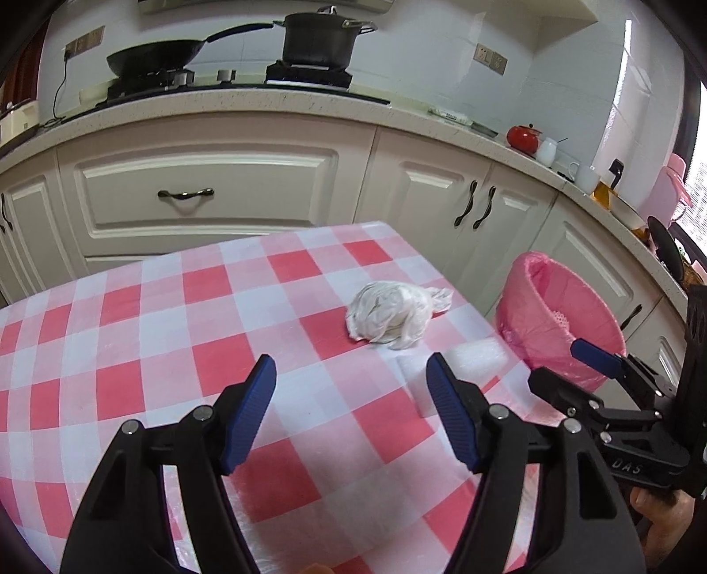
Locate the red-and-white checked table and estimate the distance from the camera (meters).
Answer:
[176, 335], 0.228 meters

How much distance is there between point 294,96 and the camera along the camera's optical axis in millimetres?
360

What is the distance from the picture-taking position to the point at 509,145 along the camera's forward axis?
2.825ft

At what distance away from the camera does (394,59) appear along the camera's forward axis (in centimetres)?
74.6

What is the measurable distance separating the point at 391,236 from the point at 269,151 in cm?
28.0

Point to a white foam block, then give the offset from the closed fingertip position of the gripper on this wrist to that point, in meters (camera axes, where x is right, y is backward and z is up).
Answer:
[468, 368], offset (0.082, -0.045, -0.021)

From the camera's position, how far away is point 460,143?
1.529ft

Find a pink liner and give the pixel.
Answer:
[561, 318]

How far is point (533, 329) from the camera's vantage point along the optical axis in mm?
290

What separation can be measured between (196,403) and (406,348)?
211 millimetres

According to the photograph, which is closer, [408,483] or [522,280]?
[408,483]

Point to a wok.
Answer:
(154,55)

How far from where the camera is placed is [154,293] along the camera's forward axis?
0.840 feet

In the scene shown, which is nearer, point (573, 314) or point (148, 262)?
point (148, 262)

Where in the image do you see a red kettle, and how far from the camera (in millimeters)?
[523,137], 779 millimeters

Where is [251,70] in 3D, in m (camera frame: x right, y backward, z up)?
(-0.361, -0.687, 0.790)

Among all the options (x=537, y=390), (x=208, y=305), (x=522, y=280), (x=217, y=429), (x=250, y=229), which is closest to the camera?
(x=217, y=429)

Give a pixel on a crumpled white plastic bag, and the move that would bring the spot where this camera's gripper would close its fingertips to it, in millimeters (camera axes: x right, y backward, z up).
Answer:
[391, 318], offset (35, -106, 10)

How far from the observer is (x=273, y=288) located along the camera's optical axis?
0.304 meters

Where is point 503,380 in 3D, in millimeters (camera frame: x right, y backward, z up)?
(176, -272, -105)

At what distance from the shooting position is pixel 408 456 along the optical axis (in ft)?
0.637

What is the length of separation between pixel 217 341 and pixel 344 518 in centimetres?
19.3

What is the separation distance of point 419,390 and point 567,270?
15.34 inches
